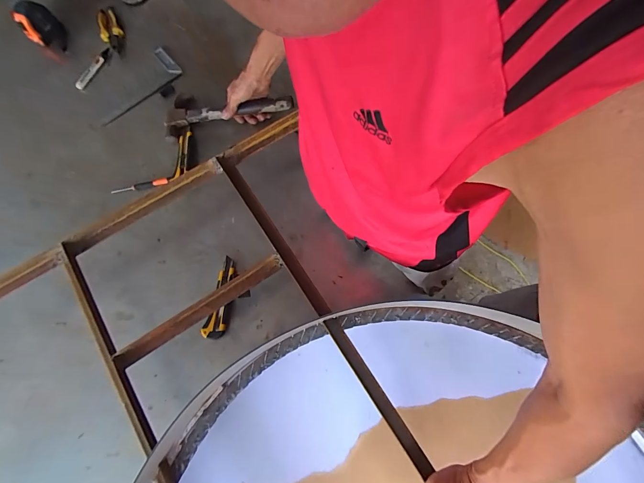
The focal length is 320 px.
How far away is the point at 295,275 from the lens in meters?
0.558

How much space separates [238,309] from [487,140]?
21.95 inches

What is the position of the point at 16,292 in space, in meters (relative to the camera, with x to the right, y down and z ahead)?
(-0.562, 0.094, 0.591)

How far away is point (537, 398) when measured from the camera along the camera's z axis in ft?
1.021

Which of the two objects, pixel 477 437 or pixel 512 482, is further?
pixel 477 437

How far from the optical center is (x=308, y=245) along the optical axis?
66.3 centimetres

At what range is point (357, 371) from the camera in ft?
1.686

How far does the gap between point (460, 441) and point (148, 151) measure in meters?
0.901

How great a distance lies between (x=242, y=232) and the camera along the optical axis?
68.6cm

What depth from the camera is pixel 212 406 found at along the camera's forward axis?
512 mm

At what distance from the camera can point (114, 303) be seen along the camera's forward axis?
64.1cm

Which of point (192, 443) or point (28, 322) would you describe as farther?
point (28, 322)

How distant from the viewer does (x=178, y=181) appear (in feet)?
2.051

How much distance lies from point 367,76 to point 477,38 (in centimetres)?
7.3

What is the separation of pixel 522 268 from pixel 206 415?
4.308ft

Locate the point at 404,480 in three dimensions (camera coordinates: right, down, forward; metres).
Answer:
(0.165, 0.478, 0.642)

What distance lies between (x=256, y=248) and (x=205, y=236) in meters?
0.108

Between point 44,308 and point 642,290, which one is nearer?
point 642,290

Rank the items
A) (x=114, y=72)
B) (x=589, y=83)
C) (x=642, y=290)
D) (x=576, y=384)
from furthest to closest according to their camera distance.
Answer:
(x=114, y=72) > (x=576, y=384) > (x=642, y=290) > (x=589, y=83)

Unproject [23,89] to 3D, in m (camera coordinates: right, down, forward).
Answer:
(-1.021, -0.519, 1.099)

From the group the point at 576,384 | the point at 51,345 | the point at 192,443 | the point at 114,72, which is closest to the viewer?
the point at 576,384

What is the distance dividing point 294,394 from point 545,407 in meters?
0.405

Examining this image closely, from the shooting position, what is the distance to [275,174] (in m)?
0.736
